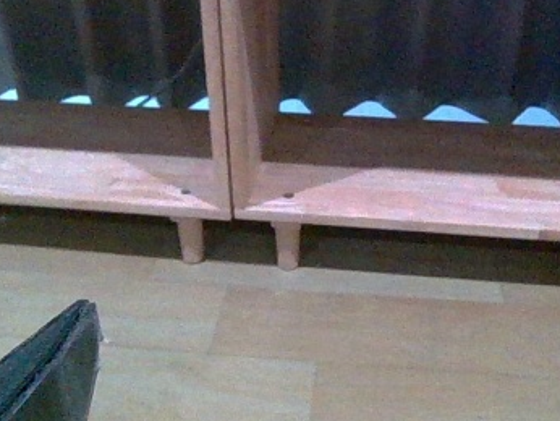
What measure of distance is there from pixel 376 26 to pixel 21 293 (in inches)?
24.58

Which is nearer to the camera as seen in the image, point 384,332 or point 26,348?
point 26,348

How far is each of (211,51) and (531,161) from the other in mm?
493

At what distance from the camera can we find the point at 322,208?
0.869 m

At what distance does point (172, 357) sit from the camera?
79.9cm

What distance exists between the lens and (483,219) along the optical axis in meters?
0.841

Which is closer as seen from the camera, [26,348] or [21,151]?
[26,348]

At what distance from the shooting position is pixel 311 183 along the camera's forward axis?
909mm

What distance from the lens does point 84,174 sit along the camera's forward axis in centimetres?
92.8

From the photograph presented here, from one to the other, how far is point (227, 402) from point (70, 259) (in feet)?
1.117

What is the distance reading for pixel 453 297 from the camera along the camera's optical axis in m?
0.863

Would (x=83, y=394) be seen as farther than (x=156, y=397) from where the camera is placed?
No

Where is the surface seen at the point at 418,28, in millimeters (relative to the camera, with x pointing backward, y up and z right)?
(-931, 269, 204)

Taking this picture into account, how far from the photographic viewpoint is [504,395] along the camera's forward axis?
738mm

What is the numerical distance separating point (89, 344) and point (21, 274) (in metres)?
0.882

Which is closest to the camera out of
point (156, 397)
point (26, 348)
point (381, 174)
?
point (26, 348)

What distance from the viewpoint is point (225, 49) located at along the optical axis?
0.737 m

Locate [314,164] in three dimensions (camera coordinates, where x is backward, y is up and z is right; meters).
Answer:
(-0.924, 0.067, 0.050)

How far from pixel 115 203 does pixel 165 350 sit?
21.3 cm

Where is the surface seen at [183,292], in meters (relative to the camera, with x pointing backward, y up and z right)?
(-0.879, -0.109, -0.129)

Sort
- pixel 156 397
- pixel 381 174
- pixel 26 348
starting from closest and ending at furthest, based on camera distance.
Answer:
pixel 26 348, pixel 156 397, pixel 381 174

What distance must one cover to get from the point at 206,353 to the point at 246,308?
0.282ft

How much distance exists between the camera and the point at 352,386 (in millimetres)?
758
